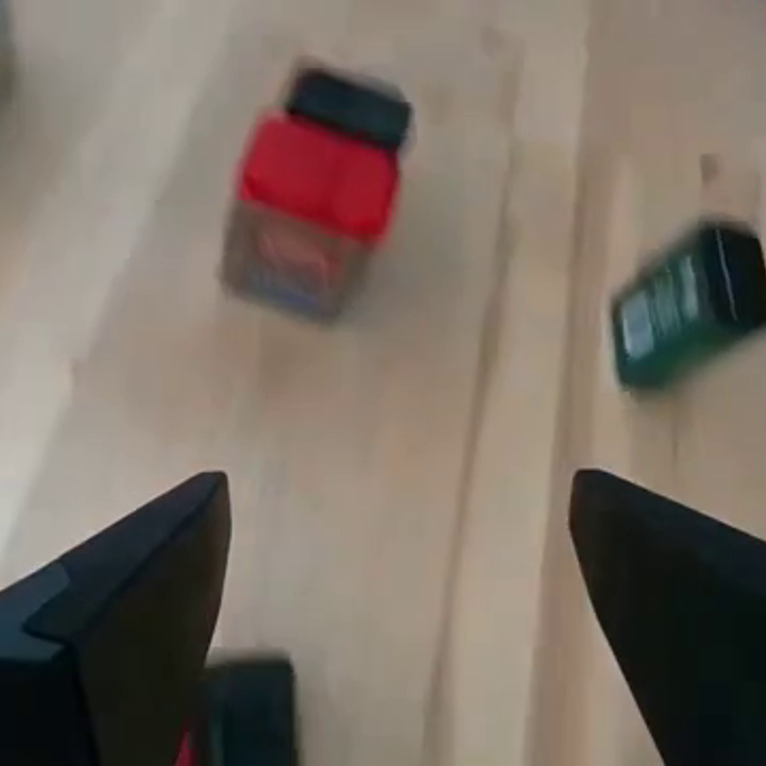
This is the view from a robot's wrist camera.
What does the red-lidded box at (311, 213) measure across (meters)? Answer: 0.061
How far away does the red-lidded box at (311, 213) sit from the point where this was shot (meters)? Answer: 0.280
